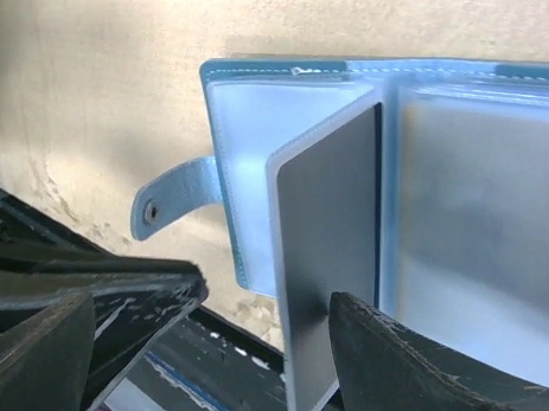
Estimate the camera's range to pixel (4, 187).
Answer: 44.0 centimeters
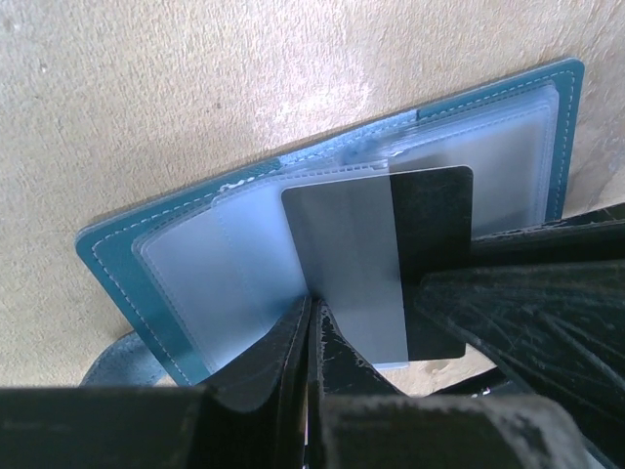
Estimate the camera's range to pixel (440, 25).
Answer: 11.4 centimeters
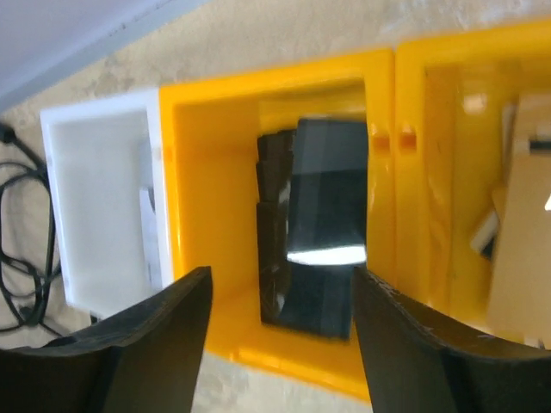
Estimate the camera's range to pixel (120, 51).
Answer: 32.3 centimeters
